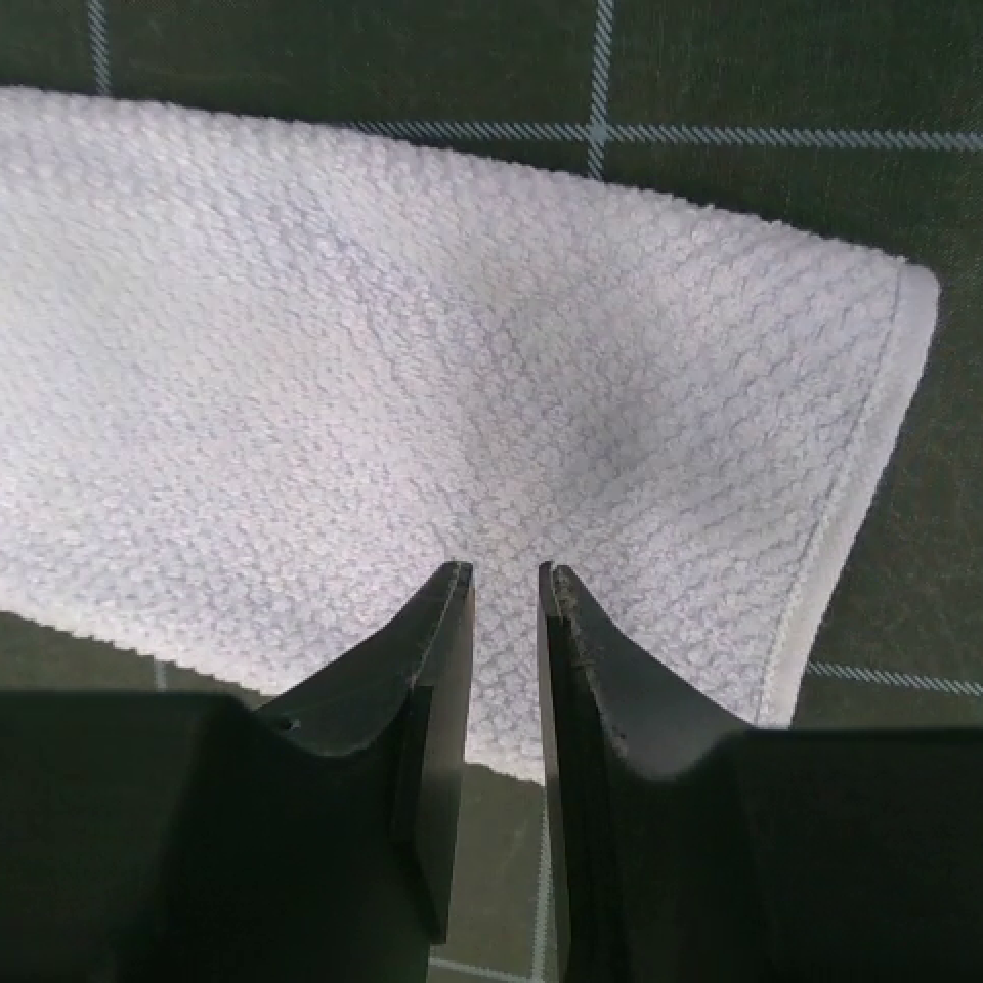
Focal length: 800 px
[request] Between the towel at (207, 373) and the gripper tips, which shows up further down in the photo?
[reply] The gripper tips
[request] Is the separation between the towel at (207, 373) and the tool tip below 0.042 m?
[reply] No
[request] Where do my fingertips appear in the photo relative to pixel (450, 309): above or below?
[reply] Below
